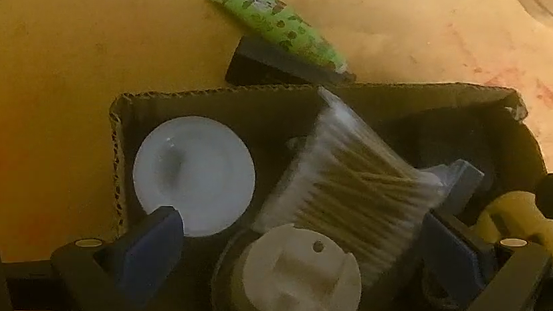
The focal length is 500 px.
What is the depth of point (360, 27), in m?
0.362
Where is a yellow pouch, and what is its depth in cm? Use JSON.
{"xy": [504, 215], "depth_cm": 23.1}
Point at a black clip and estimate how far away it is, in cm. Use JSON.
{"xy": [277, 69], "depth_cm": 28.8}
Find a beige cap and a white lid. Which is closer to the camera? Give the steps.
Beige cap: at (287, 289), depth ~ 18.6 cm
White lid: at (192, 175), depth ~ 21.6 cm
Comparison: 18.6 < 21.6
Answer: beige cap
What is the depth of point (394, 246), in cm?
24.7
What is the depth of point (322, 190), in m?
0.237
